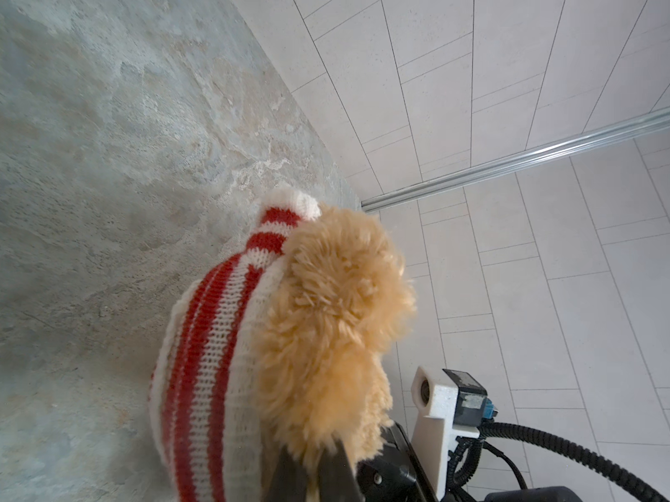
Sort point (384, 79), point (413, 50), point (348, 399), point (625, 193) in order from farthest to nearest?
point (625, 193) → point (384, 79) → point (413, 50) → point (348, 399)

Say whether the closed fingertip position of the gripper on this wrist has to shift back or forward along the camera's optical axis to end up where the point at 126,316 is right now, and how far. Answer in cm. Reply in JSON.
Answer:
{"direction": "forward", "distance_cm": 9.5}

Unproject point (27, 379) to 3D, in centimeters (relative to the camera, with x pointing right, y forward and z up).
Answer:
(-16.3, 13.1, -6.3)

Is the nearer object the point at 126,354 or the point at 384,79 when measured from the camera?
the point at 126,354

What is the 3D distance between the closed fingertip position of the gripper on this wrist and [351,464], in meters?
0.022

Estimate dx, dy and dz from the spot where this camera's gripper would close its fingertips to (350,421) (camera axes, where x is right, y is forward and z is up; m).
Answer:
(0.013, -0.017, 0.013)

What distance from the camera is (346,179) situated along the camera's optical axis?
2.842ft

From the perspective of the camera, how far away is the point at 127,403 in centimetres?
17.3

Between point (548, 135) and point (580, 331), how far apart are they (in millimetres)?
464

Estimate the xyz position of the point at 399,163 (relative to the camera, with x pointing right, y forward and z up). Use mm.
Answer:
(177, 826, 228)

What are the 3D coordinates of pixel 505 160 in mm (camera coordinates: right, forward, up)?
(476, 849, 234)

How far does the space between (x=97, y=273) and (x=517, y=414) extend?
2.802 feet

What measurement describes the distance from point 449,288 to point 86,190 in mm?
821

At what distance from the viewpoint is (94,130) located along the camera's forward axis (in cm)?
19.2

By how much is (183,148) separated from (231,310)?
0.799ft

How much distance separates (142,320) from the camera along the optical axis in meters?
0.195

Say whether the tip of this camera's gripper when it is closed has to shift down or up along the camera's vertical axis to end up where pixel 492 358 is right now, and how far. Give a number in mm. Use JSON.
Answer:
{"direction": "down", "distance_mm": 202}

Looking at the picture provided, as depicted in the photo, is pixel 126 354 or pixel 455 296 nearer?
pixel 126 354

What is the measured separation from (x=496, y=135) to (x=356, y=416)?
0.864m

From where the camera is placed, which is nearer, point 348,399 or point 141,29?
point 348,399

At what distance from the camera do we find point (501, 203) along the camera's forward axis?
84.3 centimetres

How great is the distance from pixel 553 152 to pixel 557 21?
1.197 ft

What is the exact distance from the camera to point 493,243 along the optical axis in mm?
818

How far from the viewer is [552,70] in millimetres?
629

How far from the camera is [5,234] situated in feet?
0.449

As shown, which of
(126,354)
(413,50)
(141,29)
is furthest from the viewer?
(413,50)

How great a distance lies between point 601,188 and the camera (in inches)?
30.39
